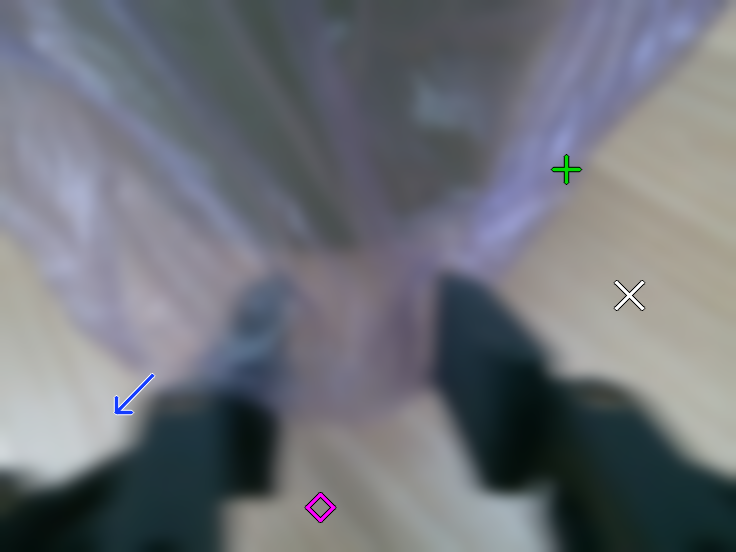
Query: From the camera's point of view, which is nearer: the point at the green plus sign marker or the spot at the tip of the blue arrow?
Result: spot at the tip of the blue arrow
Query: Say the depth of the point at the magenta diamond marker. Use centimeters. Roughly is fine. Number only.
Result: 13
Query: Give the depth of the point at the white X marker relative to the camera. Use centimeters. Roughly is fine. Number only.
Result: 18
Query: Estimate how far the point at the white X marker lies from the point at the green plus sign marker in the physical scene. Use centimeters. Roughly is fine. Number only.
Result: 6
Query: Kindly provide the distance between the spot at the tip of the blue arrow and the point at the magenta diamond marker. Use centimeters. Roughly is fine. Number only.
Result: 7
